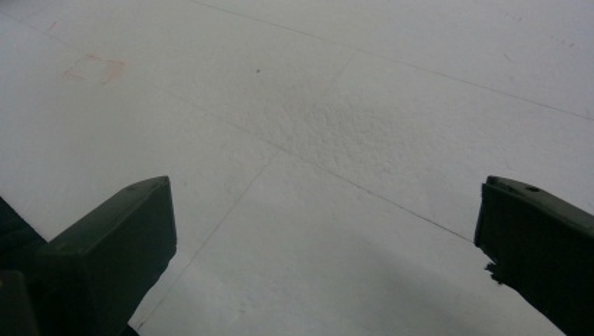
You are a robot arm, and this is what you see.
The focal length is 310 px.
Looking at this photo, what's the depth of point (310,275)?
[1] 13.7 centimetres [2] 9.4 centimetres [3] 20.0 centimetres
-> [1]
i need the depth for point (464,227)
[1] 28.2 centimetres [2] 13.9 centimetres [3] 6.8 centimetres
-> [2]
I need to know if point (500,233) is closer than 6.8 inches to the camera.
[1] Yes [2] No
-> [1]
